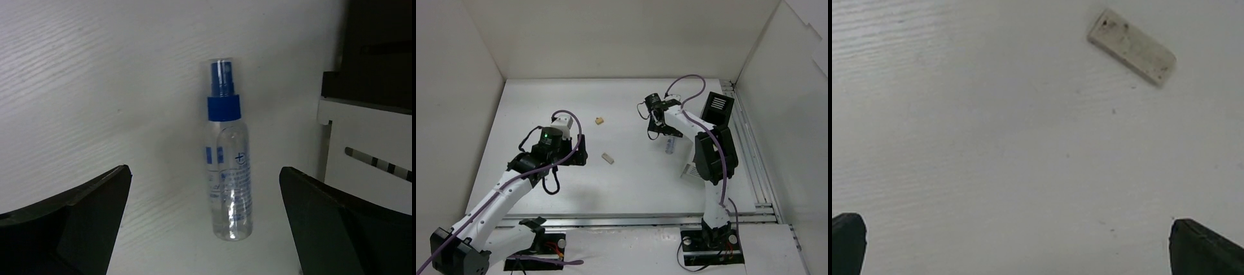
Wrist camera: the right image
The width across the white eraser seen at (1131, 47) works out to 2.2 centimeters.
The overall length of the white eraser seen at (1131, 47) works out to 5.5 centimeters.
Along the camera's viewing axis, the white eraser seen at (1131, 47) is 30.4 centimeters out.
